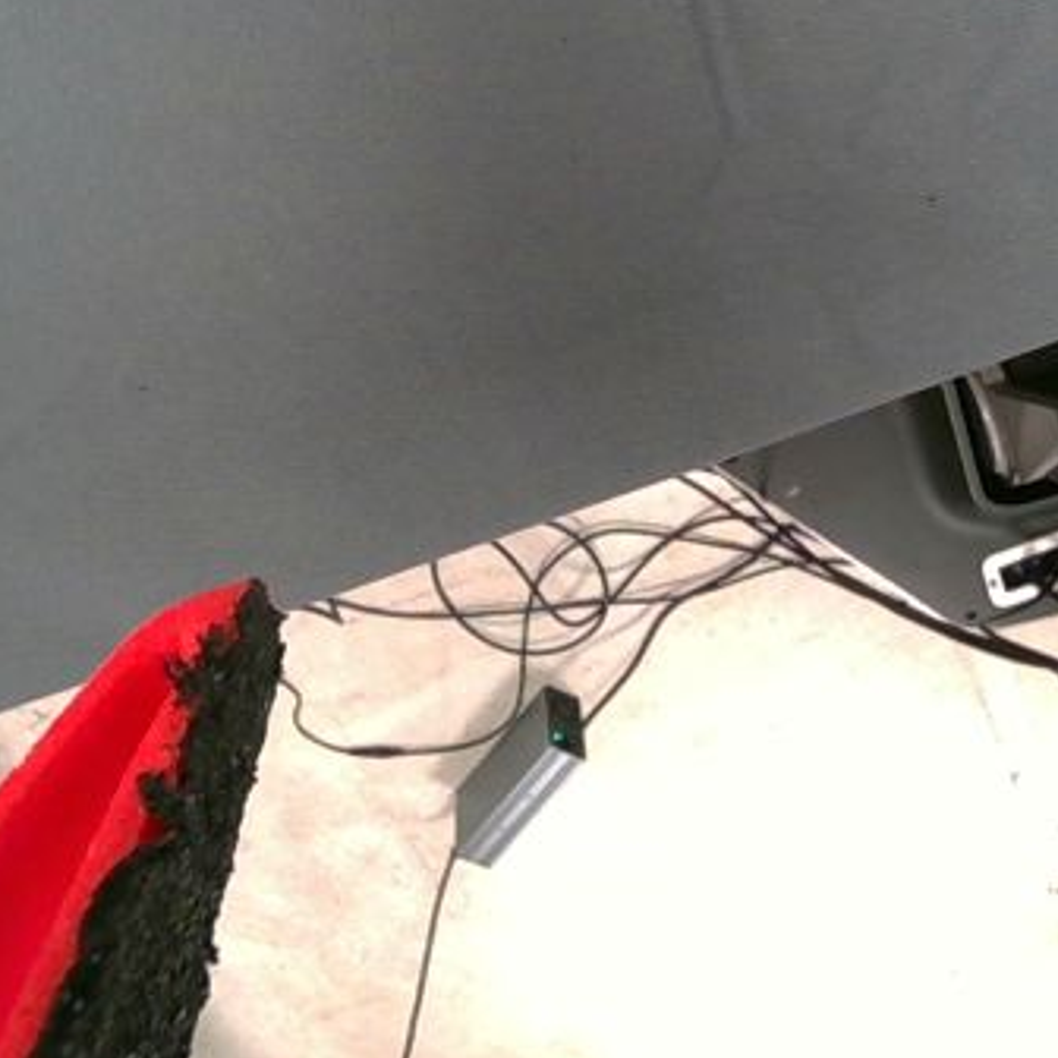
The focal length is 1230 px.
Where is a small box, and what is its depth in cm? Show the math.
Position in the image: (517, 766)
Edge pixels: (455, 851), (578, 704)
Size in the image = sqrt((578 - 455)^2 + (851 - 704)^2) = 192 px
Real size: about 21.0 cm
Depth = focal length * real size / size in the image = 1230 * 21.0 / 192 = 134.5 cm
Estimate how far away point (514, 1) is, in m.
0.210
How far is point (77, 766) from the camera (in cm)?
7.3
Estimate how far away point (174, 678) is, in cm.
8.1
